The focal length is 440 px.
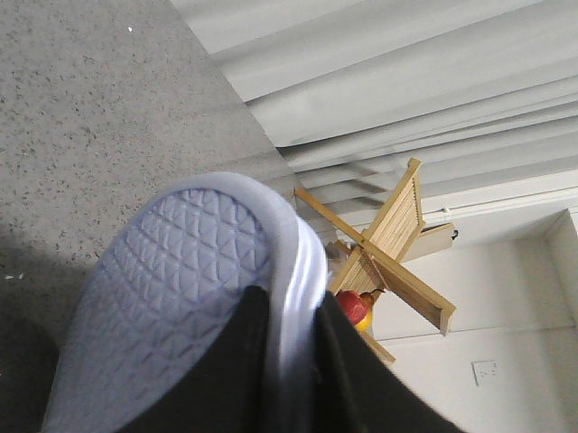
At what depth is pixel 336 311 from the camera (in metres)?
0.101

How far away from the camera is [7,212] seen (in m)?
0.260

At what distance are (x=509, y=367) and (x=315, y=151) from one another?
122.6cm

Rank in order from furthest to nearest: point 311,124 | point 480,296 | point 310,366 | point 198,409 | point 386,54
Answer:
1. point 480,296
2. point 311,124
3. point 386,54
4. point 310,366
5. point 198,409

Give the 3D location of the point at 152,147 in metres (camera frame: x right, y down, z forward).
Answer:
(-0.132, -0.049, 0.431)

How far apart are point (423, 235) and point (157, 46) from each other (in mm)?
1211

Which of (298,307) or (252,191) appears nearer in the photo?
(298,307)

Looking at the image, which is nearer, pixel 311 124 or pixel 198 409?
pixel 198 409

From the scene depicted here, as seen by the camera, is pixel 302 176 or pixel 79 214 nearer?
pixel 79 214

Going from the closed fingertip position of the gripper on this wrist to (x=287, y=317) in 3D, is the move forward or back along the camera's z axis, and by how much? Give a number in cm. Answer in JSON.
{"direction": "back", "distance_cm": 2.0}

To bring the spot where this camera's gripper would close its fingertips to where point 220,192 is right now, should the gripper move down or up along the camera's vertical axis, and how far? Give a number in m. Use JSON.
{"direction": "up", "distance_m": 0.035}

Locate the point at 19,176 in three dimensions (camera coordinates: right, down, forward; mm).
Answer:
(-164, -13, 274)

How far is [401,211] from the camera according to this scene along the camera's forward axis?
39.68 inches

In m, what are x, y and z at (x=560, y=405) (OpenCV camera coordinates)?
(0.943, 0.721, 1.560)

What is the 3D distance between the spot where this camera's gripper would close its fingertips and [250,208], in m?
0.033

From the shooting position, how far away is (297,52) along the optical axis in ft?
2.161

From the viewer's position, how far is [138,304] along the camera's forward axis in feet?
0.450

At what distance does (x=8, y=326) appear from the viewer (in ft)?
0.809

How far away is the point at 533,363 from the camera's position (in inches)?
63.67

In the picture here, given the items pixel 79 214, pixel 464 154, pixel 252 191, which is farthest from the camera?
pixel 464 154

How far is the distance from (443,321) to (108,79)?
758 mm

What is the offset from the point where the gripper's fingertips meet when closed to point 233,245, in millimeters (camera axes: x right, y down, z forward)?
(-15, -20, 7)

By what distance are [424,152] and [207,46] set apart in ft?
1.933

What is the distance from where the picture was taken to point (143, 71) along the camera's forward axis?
0.441 meters

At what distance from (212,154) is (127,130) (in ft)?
0.597

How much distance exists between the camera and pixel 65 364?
158mm
